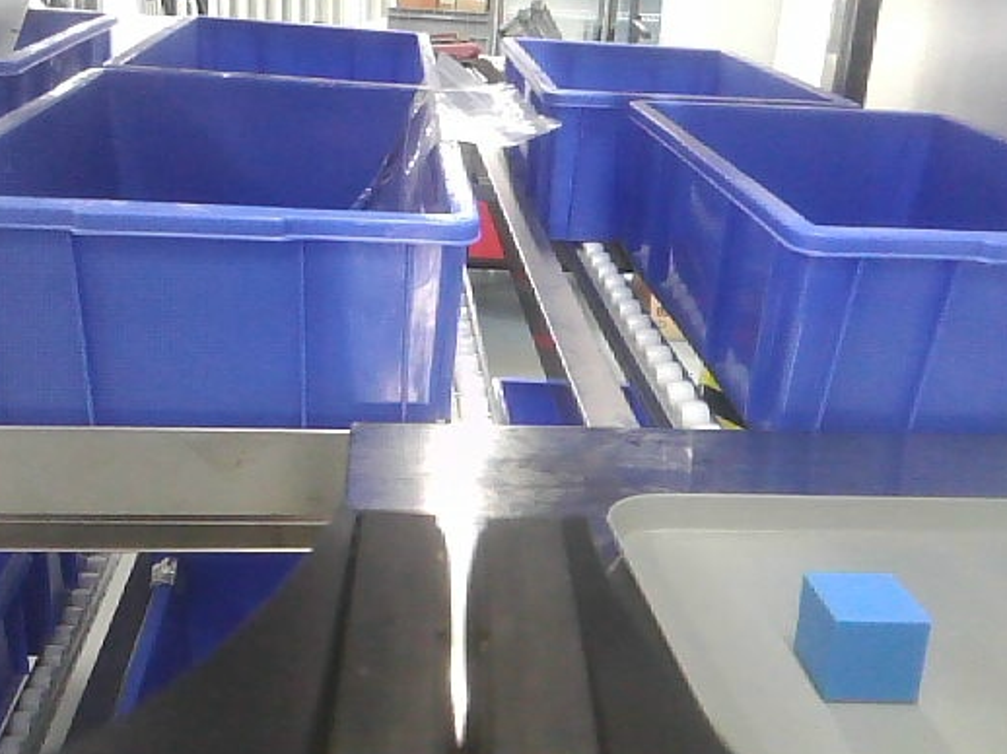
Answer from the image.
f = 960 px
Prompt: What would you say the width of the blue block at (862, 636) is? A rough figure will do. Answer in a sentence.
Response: From the image, the width of the blue block at (862, 636) is estimated at 2 inches.

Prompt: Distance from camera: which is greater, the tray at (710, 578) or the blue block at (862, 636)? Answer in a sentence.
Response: Of the pair the tray at (710, 578) and the blue block at (862, 636), the one farther out is the tray.

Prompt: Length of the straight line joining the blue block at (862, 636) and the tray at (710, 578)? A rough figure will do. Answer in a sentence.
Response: The Euclidean distance from the blue block at (862, 636) to the tray at (710, 578) measures 4 inches.

